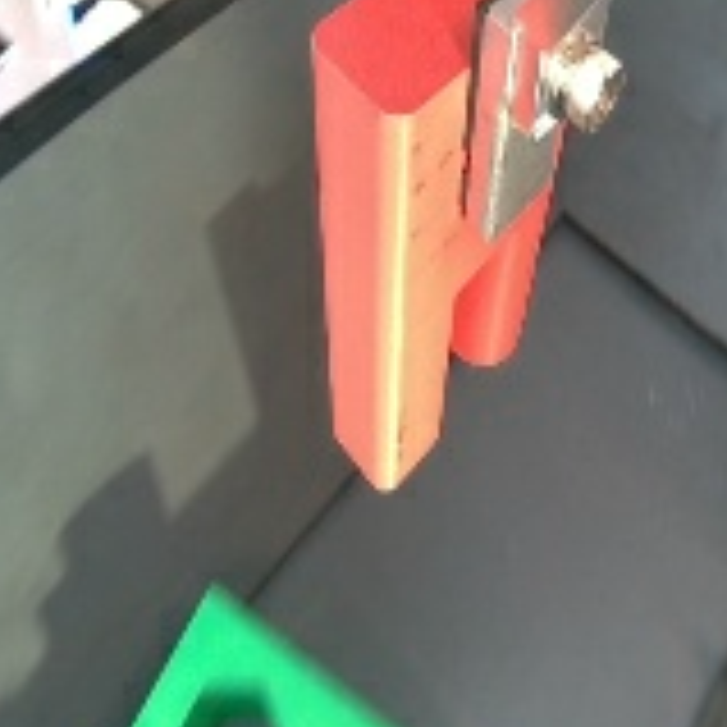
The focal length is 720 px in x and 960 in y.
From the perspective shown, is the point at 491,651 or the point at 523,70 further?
the point at 491,651

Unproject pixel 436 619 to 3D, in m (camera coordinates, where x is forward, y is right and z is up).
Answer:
(0.405, 0.041, -0.106)

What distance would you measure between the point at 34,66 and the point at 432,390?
1.389 ft

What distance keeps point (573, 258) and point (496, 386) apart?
4.03 inches

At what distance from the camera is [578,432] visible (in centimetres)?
44.9

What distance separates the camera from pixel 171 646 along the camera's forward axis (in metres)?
0.387

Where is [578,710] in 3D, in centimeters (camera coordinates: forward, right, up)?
(38.1, 11.3, -13.7)

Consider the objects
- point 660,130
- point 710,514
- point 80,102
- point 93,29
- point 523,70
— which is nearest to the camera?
point 523,70

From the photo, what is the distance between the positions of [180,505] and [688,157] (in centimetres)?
36.0

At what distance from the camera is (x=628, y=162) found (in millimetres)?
485

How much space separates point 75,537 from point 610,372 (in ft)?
1.067

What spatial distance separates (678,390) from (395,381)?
35.7 centimetres

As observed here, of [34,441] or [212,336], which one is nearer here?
[34,441]

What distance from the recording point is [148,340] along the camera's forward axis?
14.63 inches

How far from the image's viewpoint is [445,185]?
0.431 feet

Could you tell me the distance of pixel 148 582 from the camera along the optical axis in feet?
1.242

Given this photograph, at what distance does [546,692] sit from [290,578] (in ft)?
0.486

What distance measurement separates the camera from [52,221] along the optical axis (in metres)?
0.346

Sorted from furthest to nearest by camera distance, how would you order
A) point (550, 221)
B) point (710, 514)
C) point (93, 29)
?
point (93, 29) > point (550, 221) > point (710, 514)

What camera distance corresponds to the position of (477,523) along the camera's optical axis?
42.7 cm

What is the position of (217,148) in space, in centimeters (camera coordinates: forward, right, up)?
(38.3, -7.8, 8.7)

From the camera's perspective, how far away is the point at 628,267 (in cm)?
49.1

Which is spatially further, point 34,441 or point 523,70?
point 34,441
